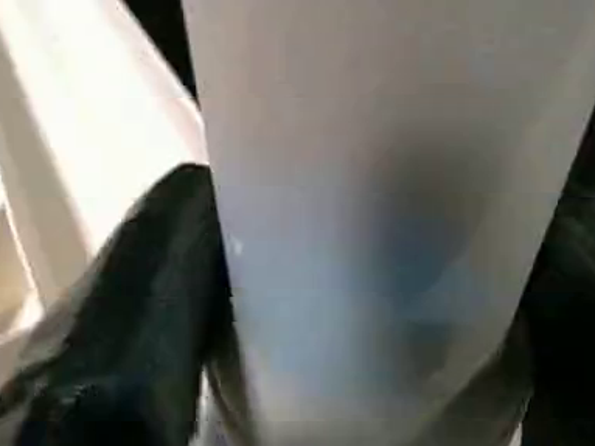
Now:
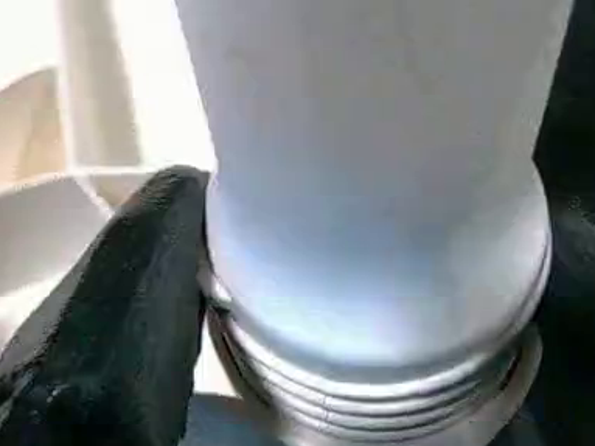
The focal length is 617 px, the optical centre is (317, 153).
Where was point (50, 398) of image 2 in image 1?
on the gripper
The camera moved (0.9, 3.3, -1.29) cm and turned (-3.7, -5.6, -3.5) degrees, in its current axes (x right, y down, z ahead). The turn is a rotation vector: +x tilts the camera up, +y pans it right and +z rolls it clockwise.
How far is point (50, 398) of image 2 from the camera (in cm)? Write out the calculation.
In image 1: it moves with the camera, so can't triangulate
Depth ≈ 5.5 cm
